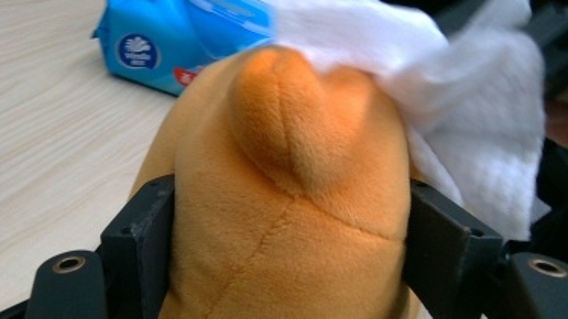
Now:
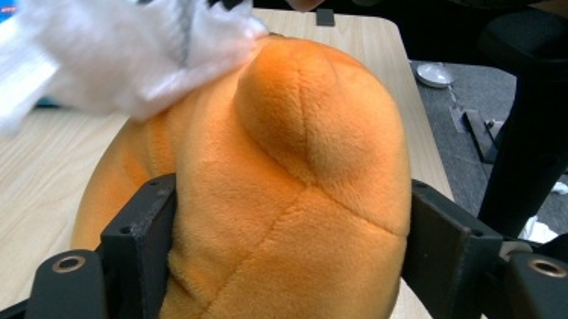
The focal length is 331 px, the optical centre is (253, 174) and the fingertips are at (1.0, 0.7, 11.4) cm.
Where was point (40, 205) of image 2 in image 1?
[126, 174]
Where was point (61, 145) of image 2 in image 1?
[153, 124]
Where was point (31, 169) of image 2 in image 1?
[122, 137]
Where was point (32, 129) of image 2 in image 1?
[128, 101]
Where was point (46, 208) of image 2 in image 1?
[129, 178]
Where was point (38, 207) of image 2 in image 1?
[124, 175]
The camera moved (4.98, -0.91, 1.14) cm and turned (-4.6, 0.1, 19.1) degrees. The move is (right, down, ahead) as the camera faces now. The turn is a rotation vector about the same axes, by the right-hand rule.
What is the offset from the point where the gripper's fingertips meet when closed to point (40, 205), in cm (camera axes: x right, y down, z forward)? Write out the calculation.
Same point in image 1: (126, 174)
Lens distortion: small
With the camera's turn undone = (126, 174) rotated by (4.6, -0.1, -19.1) degrees = (128, 190)
Shift in x = 128 - 40 = 88 px
Pixels from centre = 128 - 253 = -125 px
Depth = (focal length × move right - pixels from centre × move ahead) / shift = (331 × 4.98 - (-125) × 1.14) / 88 = (1648.38 - (-142.5)) / 88 = 1790.88 / 88 = 20.4 cm
Right of the camera = (x - centre x) × depth / focal length = (40 - 253) × 20.4 / 331 = -13.1 cm
Down from the camera = (y - centre y) × depth / focal length = (205 - 174) × 20.4 / 331 = 1.9 cm
From the fingertips = (right, down, depth) - fingertips = (-13.1, 1.9, 20.4) - (1.0, 0.7, 11.4) = (-14.1, 1.2, 9.0) cm
Would the fingertips close on that exact spot? no
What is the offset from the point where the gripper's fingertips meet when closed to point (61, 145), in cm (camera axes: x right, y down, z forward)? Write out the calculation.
Same point in image 1: (153, 124)
Lens distortion: small
With the camera's turn undone = (153, 124) rotated by (4.6, -0.1, -19.1) degrees = (136, 133)
Shift in x = 136 - 61 = 75 px
Pixels from centre = 136 - 253 = -117 px
Depth = (focal length × move right - pixels from centre × move ahead) / shift = (331 × 4.98 - (-117) × 1.14) / 75 = (1648.38 - (-133.38)) / 75 = 1781.76 / 75 = 23.8 cm
Right of the camera ≈ -14.0 cm
Down from the camera ≈ -2.2 cm
From the fingertips = (right, down, depth) - fingertips = (-14.0, -2.2, 23.8) - (1.0, 0.7, 11.4) = (-15.0, -2.9, 12.4) cm
Would the fingertips close on that exact spot? no
